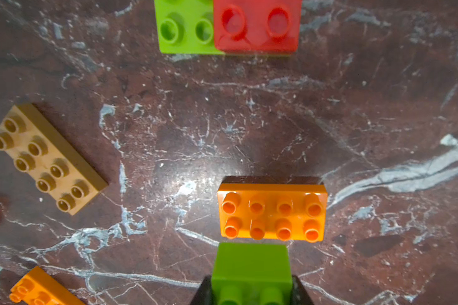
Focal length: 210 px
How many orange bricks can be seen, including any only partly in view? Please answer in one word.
Two
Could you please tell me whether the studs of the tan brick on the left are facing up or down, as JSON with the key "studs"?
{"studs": "up"}
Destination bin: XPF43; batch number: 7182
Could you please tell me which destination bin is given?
Bin XPF43
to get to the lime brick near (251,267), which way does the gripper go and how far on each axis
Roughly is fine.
right 0 millimeters; up 13 millimeters; back 2 millimeters
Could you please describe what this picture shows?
Several colourful toy building bricks, in green, red, orange and tan, are on a dark reddish-brown marbled surface, with a green one at the gripper's jaws.
